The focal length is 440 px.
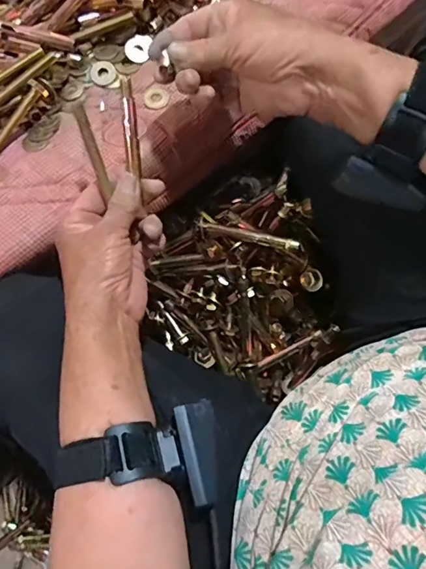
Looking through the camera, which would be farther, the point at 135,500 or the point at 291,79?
the point at 291,79

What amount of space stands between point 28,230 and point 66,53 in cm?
18.6

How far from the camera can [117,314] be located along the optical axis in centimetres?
32.3

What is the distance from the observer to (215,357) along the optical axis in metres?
0.52

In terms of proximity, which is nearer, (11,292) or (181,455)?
(181,455)

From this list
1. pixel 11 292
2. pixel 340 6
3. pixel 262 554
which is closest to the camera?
pixel 262 554

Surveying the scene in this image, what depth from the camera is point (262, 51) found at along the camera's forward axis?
0.31 meters

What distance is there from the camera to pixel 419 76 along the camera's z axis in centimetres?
29.6

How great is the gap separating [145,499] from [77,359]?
0.329ft

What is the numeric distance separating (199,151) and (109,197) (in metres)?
0.13

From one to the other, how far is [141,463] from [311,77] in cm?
29.0

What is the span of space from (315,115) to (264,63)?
0.06 metres

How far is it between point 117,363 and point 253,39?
0.25 m

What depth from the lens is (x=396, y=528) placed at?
23.5 centimetres

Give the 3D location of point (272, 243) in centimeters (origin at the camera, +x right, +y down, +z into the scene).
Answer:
(6.1, -4.3, 45.0)

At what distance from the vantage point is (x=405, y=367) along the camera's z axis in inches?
12.97

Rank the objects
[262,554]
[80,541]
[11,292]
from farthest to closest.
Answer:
[11,292] → [262,554] → [80,541]

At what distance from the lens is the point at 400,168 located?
1.077 feet

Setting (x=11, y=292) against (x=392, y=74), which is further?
(x=11, y=292)

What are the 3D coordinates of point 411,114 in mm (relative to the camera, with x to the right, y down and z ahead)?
(134, -115, 295)

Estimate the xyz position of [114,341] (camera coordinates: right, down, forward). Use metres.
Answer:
(-0.070, 0.041, 0.311)

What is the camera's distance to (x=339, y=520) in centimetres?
25.4

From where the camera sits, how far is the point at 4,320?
1.116 ft
